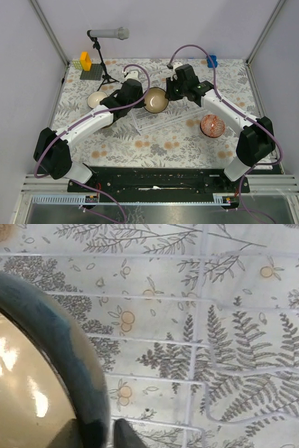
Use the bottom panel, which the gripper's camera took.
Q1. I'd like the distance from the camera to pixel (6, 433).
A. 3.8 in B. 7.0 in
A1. B

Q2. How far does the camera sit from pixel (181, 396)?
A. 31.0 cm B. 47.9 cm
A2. A

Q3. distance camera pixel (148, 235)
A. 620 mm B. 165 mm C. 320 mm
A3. C

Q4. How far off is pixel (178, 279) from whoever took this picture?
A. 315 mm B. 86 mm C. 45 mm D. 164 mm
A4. A

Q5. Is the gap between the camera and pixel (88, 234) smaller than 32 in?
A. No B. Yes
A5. B

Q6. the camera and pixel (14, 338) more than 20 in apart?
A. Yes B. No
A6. B

